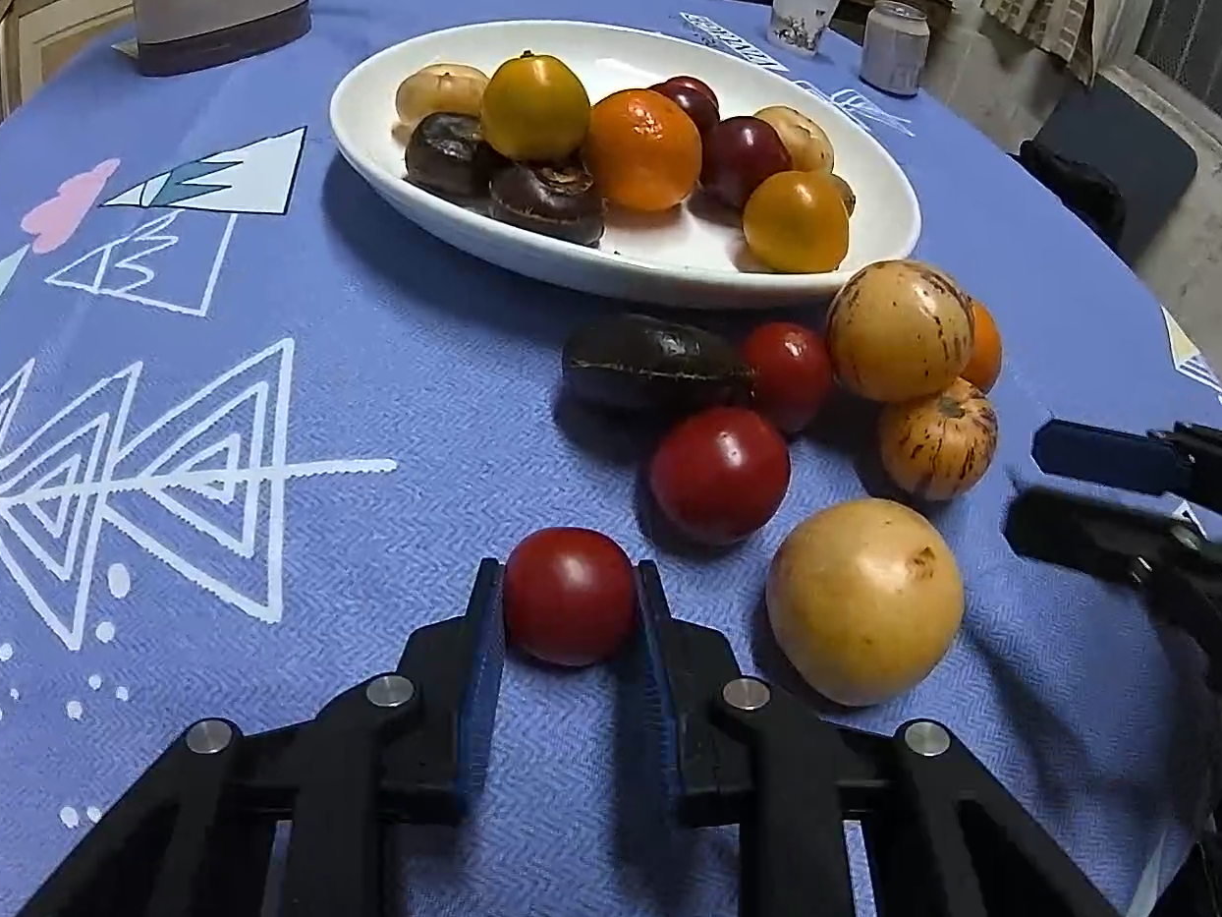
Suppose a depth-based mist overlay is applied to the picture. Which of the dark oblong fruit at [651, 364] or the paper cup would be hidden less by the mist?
the dark oblong fruit

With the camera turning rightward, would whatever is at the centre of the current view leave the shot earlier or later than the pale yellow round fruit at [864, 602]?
earlier

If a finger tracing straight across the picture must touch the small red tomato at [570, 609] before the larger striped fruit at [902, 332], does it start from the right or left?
left

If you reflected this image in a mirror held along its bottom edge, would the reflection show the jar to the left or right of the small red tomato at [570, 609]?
right

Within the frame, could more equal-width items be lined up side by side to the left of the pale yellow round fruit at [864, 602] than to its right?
yes

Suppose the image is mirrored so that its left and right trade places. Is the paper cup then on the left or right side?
left

